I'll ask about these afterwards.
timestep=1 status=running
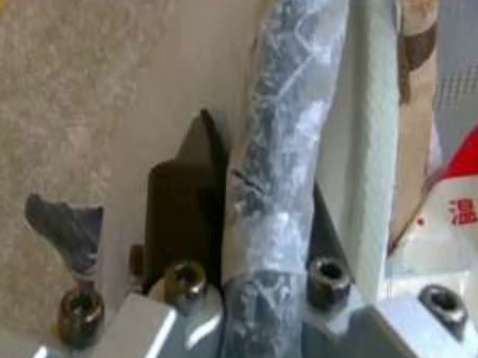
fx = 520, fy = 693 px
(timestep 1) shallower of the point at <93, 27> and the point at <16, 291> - the point at <16, 291>
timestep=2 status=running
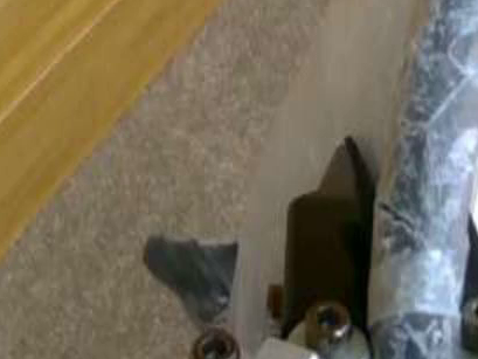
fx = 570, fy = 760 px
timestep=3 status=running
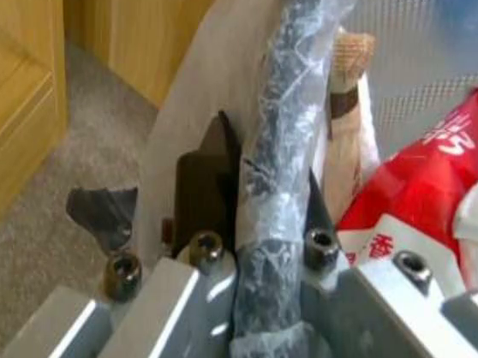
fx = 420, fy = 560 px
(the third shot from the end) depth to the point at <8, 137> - 400mm
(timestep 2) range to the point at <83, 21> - 381mm
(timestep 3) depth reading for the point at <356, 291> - 94mm
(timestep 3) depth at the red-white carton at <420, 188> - 188mm
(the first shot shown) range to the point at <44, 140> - 409mm
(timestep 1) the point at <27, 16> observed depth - 443mm
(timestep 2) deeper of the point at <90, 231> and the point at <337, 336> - the point at <90, 231>
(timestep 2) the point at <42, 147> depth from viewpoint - 396mm
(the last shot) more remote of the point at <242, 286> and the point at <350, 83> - the point at <350, 83>
